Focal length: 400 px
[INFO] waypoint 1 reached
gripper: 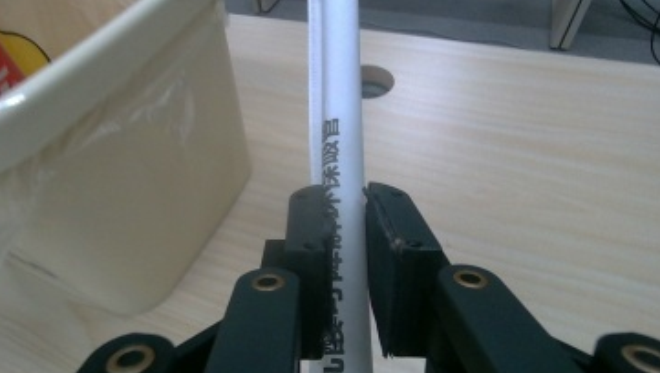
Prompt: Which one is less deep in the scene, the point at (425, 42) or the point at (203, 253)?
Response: The point at (203, 253).

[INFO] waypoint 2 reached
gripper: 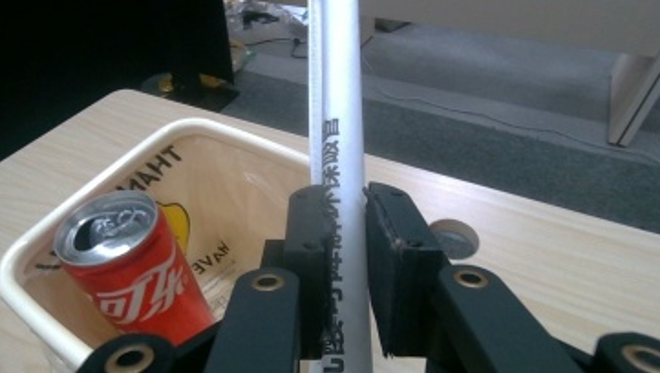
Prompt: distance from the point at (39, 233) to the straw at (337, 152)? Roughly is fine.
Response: 0.20 m.

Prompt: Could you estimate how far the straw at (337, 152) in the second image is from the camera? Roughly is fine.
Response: 0.10 m.

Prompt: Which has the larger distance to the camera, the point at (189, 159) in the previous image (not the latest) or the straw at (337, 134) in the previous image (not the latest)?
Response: The point at (189, 159) in the previous image (not the latest).

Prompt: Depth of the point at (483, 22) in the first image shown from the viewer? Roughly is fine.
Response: 1.64 m.

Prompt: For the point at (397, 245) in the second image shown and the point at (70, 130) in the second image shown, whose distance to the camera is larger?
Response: The point at (70, 130) in the second image shown.

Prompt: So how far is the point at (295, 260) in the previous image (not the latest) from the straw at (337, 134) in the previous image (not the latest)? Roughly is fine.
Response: 0.04 m.

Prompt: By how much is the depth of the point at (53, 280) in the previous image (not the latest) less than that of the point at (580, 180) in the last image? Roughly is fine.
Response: 1.15 m.

